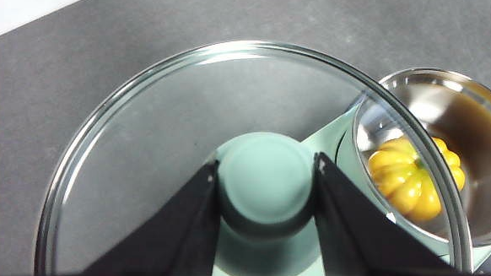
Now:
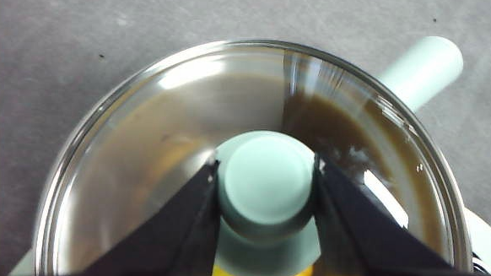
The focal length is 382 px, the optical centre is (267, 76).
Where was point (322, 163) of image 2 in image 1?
on the gripper
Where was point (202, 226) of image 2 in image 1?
on the gripper
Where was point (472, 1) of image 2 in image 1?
out of view
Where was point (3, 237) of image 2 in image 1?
hidden
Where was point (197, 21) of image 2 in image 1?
[394, 52]
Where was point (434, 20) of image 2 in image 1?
out of view
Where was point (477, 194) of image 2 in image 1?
out of view
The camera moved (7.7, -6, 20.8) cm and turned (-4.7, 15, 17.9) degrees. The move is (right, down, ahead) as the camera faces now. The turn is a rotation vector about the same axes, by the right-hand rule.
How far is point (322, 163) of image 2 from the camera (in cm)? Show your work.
In image 1: it moves with the camera, so can't triangulate
Estimated depth ≈ 11.1 cm
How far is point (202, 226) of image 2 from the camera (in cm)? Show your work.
In image 1: it moves with the camera, so can't triangulate
Estimated depth ≈ 9.3 cm
